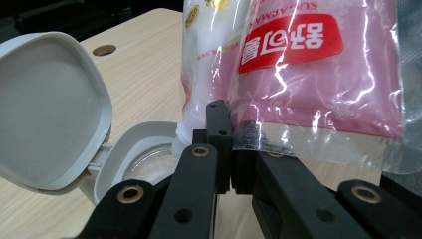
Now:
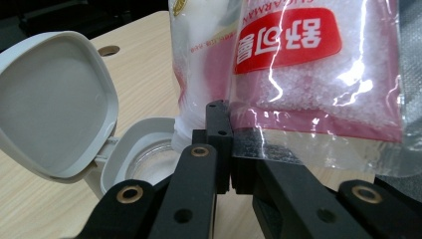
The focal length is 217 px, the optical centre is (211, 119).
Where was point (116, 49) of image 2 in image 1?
[113, 48]
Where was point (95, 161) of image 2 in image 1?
[87, 170]
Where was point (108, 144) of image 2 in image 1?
[102, 151]
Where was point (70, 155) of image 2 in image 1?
[60, 165]
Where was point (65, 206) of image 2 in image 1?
[61, 213]
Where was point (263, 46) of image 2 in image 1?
[268, 47]
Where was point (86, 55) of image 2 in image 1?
[75, 57]
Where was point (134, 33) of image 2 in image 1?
[131, 31]
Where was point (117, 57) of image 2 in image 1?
[114, 56]
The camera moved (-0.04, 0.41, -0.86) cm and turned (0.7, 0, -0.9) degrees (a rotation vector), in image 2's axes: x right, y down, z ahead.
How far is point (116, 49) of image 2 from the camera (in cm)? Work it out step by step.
Same point in image 1: (113, 48)
Lens distortion: small
Corrected for the turn = (113, 48) rotated by (-0.7, 0, 0.9) degrees = (114, 49)
Shift in x = 114 - 116 = -2 px, too small to triangulate
Depth by eye: about 47.2 cm
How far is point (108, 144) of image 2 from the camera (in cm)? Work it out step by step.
Same point in image 1: (102, 151)
Lens distortion: small
Corrected for the turn = (102, 151) rotated by (-0.7, 0, 0.9) degrees = (101, 152)
Shift in y = 152 - 144 = 8 px, too small to triangulate
Depth by eye: about 15.7 cm
